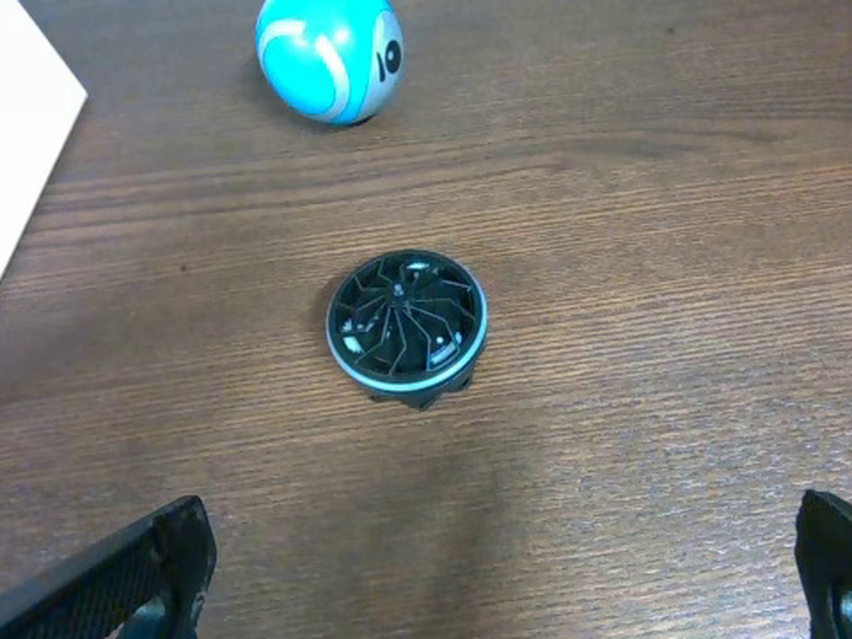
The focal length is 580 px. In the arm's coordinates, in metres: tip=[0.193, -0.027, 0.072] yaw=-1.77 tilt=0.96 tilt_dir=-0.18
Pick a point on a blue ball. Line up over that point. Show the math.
Blue ball: at (329, 41)
Where the gripper would land: (494, 584)
Gap right in the image ≈ -0.063 m
Gap up in the image ≈ 0.183 m
Image right, in the arm's axes = (cos(yaw), sin(yaw)) = (cos(-1.77), sin(-1.77)) = (-0.198, -0.980)
Image up, in the arm's axes = (-sin(yaw), cos(yaw)) = (0.980, -0.198)
Move = gap right · image right + gap up · image up = -0.063 · (-0.198, -0.980) + 0.183 · (0.980, -0.198) = (0.192, 0.026) m
New position = tip + move = (0.193, -0.027) + (0.192, 0.026) = (0.385, -0.001) m
Distance to move = √(0.192² + 0.026²) = 0.194 m
Lined up to begin with (within 0.02 m)? 0.194 ≥ 0.02, so no
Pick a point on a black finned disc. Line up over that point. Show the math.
Black finned disc: at (409, 302)
Where the gripper would land: (494, 584)
Gap right in the image ≈ -0.028 m
Gap up in the image ≈ 0.082 m
Image right, in the arm's axes = (cos(yaw), sin(yaw)) = (cos(-1.77), sin(-1.77)) = (-0.198, -0.980)
Image up, in the arm's axes = (-sin(yaw), cos(yaw)) = (0.980, -0.198)
Move = gap right · image right + gap up · image up = -0.028 · (-0.198, -0.980) + 0.082 · (0.980, -0.198) = (0.086, 0.011) m
New position = tip + move = (0.193, -0.027) + (0.086, 0.011) = (0.279, -0.016) m
Distance to move = √(0.086² + 0.011²) = 0.087 m
Lined up to begin with (within 0.02 m)? 0.087 ≥ 0.02, so no
